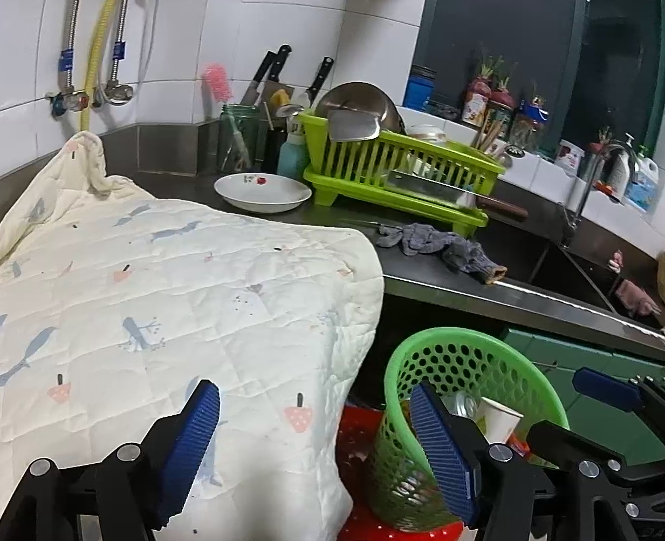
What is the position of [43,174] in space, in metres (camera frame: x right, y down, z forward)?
(-0.462, -0.171, 0.370)

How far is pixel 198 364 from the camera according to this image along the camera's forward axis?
266mm

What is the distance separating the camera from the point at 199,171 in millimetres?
715

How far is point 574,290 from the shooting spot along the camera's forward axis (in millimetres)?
746

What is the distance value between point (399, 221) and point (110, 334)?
0.554 meters

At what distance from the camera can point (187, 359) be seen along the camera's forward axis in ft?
0.879

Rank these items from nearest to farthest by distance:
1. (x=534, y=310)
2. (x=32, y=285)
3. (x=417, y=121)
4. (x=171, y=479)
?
(x=171, y=479) < (x=32, y=285) < (x=534, y=310) < (x=417, y=121)

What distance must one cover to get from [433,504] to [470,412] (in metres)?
0.149

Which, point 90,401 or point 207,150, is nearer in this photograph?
point 90,401

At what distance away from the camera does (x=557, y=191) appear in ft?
2.888

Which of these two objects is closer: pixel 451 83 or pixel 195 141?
pixel 195 141

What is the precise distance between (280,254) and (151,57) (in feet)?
1.970

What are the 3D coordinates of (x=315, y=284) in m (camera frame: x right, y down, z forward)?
(-0.021, 0.016, 0.401)

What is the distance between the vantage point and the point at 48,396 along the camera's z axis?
0.616ft

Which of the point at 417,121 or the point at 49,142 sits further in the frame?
the point at 417,121

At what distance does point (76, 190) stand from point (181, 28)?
423 mm

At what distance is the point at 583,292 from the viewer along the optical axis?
0.708 metres

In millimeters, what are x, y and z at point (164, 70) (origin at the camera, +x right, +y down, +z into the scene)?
(-374, -471, 594)

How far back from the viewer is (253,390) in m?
0.258

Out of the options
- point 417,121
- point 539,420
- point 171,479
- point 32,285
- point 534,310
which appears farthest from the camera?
point 417,121

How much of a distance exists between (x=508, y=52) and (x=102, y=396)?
121.3cm

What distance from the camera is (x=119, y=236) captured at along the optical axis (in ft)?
1.355

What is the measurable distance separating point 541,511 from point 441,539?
50.7cm
